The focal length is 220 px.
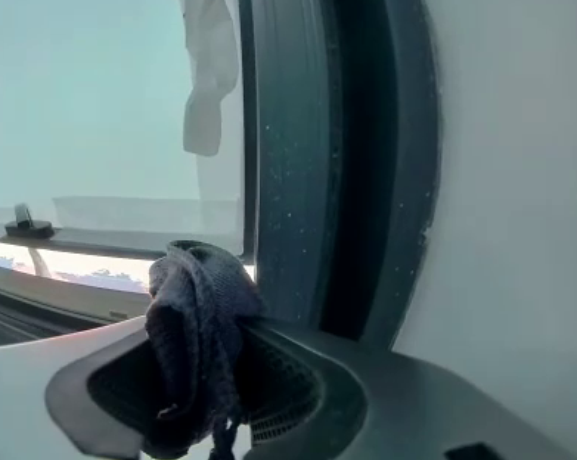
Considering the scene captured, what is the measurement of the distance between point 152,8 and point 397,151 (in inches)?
12.18

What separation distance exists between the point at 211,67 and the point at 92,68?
0.187m

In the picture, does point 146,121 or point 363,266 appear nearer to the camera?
point 363,266

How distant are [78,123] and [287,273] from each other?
333 millimetres

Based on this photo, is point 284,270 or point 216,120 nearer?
point 284,270

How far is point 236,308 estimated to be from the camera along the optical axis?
86 mm

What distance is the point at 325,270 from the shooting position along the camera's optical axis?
0.109 m

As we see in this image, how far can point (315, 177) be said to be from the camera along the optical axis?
95 mm

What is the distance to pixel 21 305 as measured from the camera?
0.351 feet

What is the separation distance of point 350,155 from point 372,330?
76 mm

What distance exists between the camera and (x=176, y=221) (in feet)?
0.938

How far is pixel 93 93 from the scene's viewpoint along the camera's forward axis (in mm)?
182

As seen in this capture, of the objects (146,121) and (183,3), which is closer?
(183,3)

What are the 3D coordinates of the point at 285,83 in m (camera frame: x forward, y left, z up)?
(0.081, -0.002, 0.059)

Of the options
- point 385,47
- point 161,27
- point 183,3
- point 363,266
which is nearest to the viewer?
point 385,47

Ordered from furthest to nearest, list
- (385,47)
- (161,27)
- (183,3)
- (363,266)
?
(161,27), (183,3), (363,266), (385,47)

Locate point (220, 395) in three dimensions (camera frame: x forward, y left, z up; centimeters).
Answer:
(7.5, 2.2, -6.6)

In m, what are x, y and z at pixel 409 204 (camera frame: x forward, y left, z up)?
(0.082, -0.044, 0.009)

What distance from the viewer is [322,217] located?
101 mm

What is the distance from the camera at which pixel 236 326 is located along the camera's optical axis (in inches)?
3.37

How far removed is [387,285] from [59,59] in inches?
16.70

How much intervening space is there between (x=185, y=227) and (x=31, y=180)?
11.48 inches

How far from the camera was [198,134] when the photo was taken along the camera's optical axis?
0.573ft
